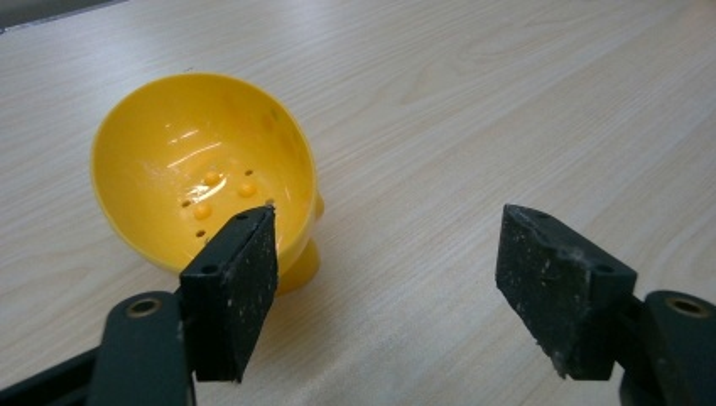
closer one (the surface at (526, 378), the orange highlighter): No orange highlighter in this image.
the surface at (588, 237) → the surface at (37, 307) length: 10 inches.
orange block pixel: Can't see any orange block.
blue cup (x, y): Not in this picture.
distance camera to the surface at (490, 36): 13 inches.
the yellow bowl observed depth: 7 inches.
